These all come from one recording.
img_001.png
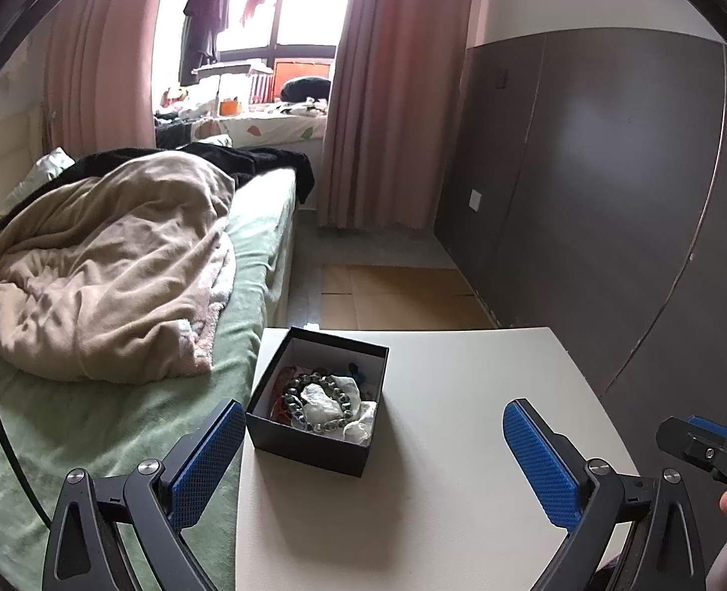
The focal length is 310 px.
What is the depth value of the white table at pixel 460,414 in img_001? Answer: 299 millimetres
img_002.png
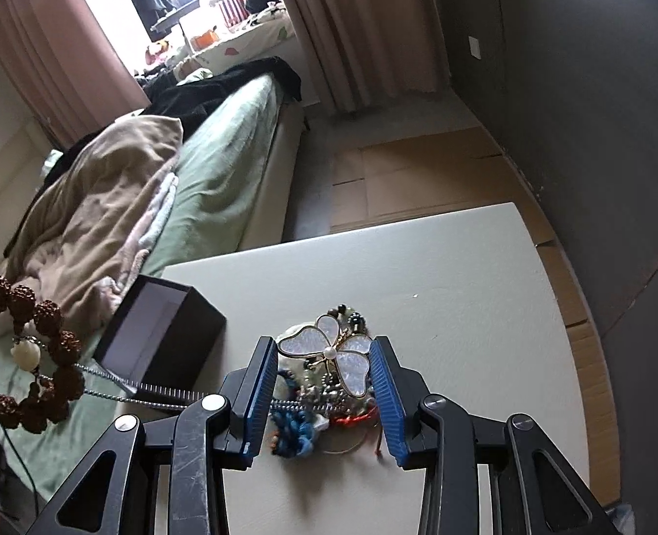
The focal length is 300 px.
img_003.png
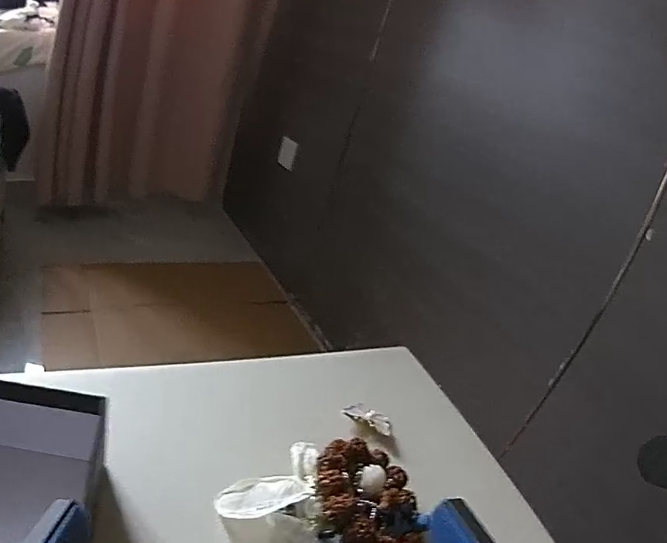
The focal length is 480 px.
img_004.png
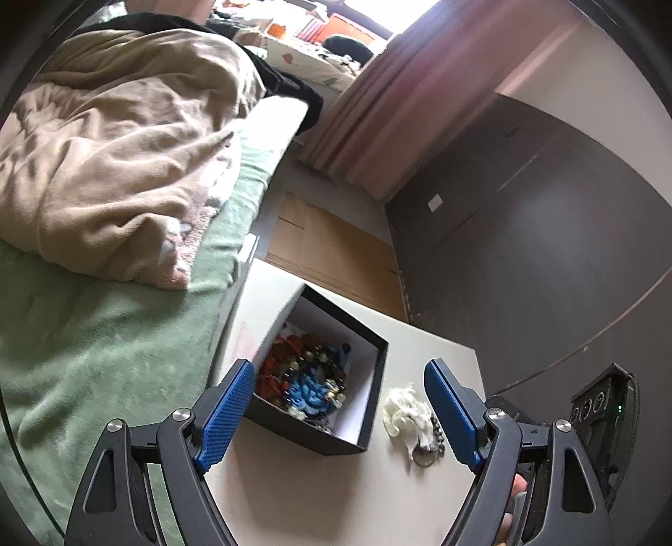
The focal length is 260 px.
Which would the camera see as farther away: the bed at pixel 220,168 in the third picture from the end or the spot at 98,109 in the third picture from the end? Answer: the spot at 98,109 in the third picture from the end
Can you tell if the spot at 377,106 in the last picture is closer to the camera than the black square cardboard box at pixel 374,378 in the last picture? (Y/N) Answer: N
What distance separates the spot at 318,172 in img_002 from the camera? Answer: 1197 millimetres
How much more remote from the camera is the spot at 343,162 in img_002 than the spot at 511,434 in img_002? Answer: 1120 millimetres
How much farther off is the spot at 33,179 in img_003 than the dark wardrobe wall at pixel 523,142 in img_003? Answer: 632 millimetres
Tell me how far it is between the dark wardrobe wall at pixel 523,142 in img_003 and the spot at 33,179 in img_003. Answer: 1454 millimetres
